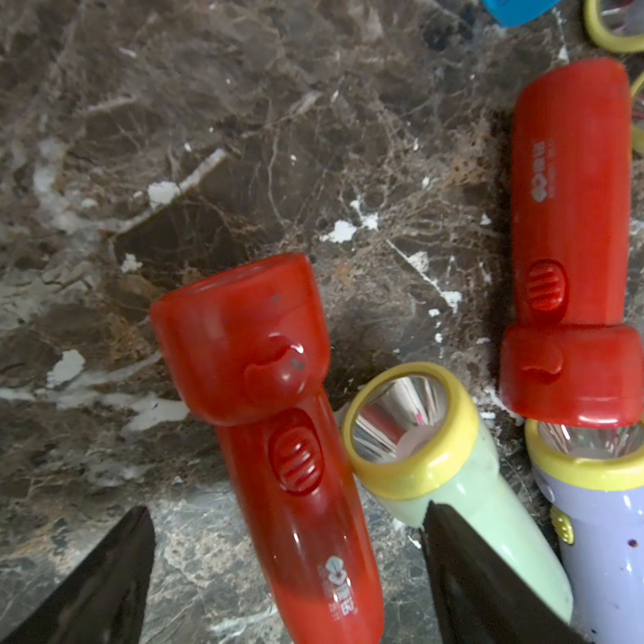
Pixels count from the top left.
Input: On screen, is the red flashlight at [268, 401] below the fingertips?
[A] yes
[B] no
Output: B
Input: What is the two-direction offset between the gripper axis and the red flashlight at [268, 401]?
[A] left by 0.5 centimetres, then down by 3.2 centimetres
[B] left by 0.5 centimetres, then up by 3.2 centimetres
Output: B
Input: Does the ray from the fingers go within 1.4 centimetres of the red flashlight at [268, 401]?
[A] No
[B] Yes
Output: A
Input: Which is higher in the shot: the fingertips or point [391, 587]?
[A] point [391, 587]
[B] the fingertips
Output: B
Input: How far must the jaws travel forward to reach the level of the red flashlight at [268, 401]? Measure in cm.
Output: 0.8 centimetres
